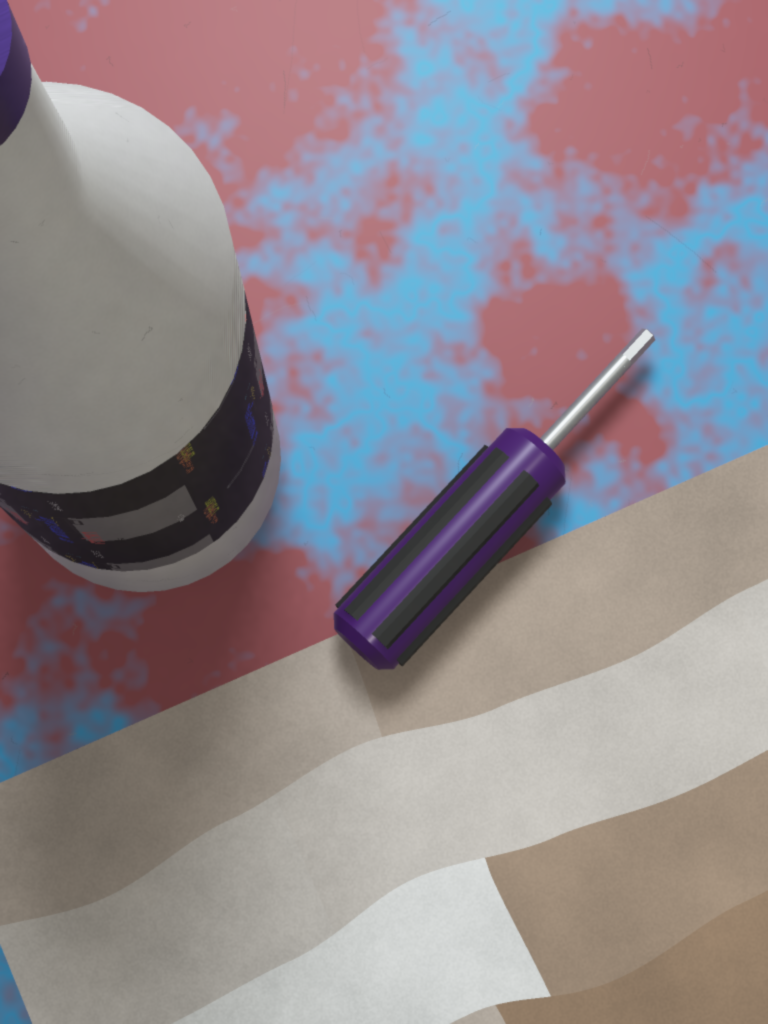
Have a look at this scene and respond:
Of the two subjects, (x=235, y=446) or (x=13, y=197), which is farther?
(x=235, y=446)

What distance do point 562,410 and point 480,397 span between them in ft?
0.08

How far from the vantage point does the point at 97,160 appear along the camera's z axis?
1.210 ft

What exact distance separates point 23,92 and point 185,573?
0.27 m

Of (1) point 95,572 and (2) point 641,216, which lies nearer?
(1) point 95,572

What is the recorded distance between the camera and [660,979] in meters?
0.57

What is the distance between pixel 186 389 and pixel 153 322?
2.2cm

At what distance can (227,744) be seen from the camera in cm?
58.1

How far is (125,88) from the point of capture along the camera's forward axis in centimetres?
61.4

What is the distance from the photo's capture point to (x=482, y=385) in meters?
0.60

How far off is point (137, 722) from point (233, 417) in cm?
14.4

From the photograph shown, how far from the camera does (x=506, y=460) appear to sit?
57.2cm

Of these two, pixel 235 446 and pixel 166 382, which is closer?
pixel 166 382

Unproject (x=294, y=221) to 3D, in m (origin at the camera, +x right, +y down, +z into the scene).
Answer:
(-0.026, -0.083, 0.607)

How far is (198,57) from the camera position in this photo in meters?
0.62

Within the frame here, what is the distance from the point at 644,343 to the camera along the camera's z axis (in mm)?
586

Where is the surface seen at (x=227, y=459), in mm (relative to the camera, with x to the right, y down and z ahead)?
(-36, -12, 488)

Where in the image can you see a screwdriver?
[464, 532]
